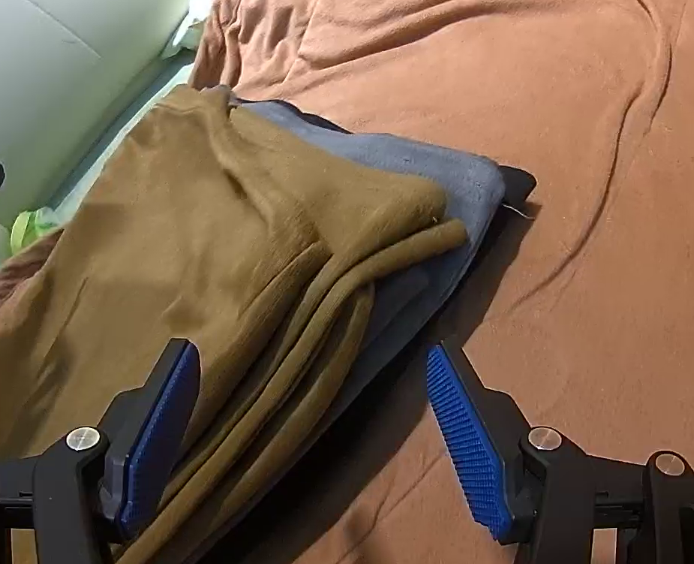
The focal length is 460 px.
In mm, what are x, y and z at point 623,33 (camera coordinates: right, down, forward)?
(131, -110, 169)

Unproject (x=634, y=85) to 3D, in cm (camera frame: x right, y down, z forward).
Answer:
(12.0, -7.6, 15.6)

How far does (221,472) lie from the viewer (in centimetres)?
13.3

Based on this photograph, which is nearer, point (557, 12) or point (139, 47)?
point (557, 12)

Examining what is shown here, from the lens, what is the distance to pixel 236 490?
0.135 metres

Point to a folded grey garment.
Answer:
(439,167)

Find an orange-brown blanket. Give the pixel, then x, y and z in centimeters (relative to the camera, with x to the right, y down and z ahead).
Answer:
(619, 62), at (12.0, -9.1, 16.4)

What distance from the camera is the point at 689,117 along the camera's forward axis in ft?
0.455

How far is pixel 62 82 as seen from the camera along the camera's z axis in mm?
624

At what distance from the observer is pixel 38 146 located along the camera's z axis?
0.641 metres

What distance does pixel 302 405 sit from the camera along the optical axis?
142 mm

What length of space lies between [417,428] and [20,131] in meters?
0.769

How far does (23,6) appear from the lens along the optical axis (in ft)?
1.727

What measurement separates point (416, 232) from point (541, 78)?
101mm

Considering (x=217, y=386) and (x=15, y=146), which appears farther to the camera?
(x=15, y=146)

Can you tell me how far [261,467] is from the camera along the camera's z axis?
5.43 inches

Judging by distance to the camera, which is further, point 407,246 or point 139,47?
point 139,47

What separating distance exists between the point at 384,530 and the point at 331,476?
30 mm

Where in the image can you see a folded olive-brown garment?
(199, 234)

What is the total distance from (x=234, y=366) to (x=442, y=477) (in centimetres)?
7.4
